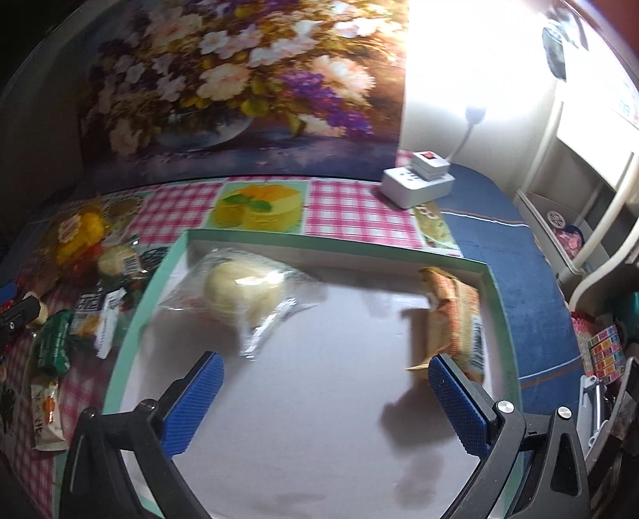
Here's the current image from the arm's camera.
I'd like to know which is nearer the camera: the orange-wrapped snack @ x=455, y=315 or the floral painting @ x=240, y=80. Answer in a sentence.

Measured from the camera, the closer of the orange-wrapped snack @ x=455, y=315 and the floral painting @ x=240, y=80 is the orange-wrapped snack.

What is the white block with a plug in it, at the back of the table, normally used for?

Supplying electrical power.

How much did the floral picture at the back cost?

Can't tell from the photo.

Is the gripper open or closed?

Open.

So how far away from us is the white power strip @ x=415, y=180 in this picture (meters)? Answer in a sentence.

The camera depth at the white power strip @ x=415, y=180 is 0.277 meters.

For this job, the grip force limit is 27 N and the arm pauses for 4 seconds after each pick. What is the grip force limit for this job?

The grip force limit is 27 N.

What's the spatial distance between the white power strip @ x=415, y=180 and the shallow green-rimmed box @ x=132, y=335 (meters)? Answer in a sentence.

The real-world distance between the white power strip @ x=415, y=180 and the shallow green-rimmed box @ x=132, y=335 is approximately 0.342 meters.

